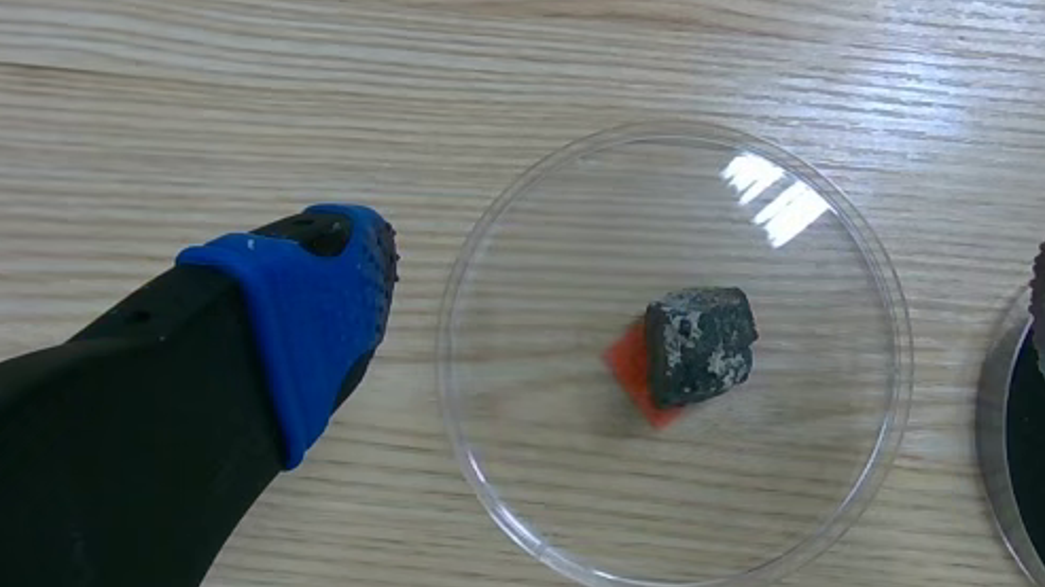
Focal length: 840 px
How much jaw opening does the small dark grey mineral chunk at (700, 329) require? I'd say 0.020 metres.
